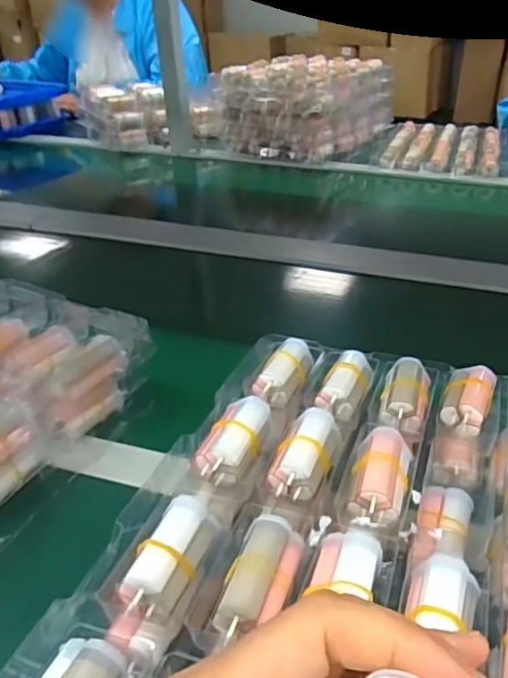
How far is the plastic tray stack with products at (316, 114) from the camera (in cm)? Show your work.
Edge pixels: (221, 108), (392, 108)
True size ≈ 37.9 cm
Size in pixels = 392 - 221 = 171 px
Focal length ≈ 580 px
Depth = focal length × true size / size in pixels = 580 × 37.9 / 171 = 128.5 cm
